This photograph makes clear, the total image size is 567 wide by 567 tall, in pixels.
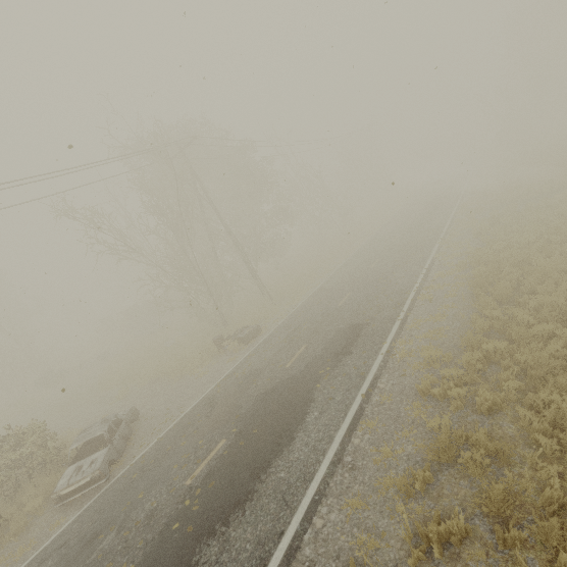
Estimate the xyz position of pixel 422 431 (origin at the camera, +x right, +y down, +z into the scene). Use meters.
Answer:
(3.10, 3.29, 7.05)

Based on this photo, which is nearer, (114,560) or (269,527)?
(269,527)

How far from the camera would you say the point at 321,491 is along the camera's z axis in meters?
6.74

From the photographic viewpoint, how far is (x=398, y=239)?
23465 millimetres

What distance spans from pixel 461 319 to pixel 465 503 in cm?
641

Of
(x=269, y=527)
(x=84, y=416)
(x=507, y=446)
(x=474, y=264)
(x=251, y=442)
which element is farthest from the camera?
(x=84, y=416)

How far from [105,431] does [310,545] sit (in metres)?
9.36

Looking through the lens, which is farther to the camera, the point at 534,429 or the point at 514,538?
the point at 534,429

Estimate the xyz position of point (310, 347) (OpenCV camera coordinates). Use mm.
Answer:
(1119, 2548, 12982)

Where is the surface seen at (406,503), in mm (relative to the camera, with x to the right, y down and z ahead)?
(2239, 3978, 5770)

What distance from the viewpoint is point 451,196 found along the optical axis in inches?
1203

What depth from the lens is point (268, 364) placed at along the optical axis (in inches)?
521

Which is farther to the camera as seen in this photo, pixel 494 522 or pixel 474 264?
pixel 474 264

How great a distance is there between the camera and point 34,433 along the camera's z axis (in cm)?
1340

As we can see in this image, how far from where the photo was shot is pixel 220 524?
6925 millimetres

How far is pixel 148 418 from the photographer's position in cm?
1428

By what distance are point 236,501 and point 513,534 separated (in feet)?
17.6

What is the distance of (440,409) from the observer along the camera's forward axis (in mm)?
7414

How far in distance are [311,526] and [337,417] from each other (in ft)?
8.96

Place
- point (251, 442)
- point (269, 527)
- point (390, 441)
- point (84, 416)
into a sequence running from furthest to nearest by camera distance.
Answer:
point (84, 416) → point (251, 442) → point (390, 441) → point (269, 527)

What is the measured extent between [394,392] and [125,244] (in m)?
17.2

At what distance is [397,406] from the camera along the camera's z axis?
8.14m

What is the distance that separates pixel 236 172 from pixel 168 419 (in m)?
22.2
